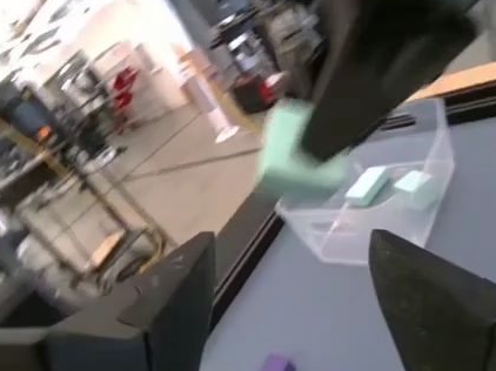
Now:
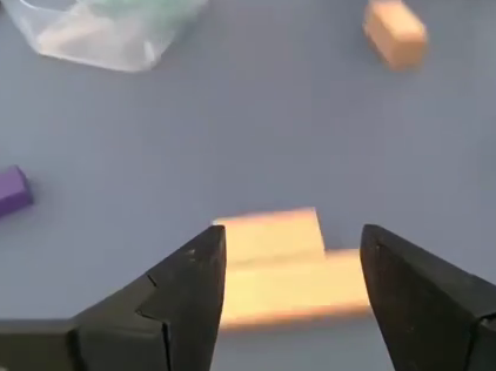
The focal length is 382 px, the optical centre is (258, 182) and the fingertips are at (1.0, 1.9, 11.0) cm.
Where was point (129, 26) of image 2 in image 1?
[392, 223]
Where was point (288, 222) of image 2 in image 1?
out of view
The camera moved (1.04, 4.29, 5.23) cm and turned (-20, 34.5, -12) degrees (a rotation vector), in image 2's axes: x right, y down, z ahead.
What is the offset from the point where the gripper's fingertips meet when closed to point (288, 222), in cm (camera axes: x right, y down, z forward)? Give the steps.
In image 1: out of view, so can't triangulate
Depth ≈ 22.2 cm
Right of the camera = (x - centre x) * depth / focal length = (288 - 258) * 22.2 / 382 = 1.7 cm
Down from the camera = (y - centre y) * depth / focal length = (222 - 182) * 22.2 / 382 = 2.3 cm
From the fingertips = (right, down, depth) - fingertips = (1.7, 2.3, 22.2) - (1.0, 1.9, 11.0) = (0.7, 0.4, 11.2) cm
Would closing now pinch that exact spot? no
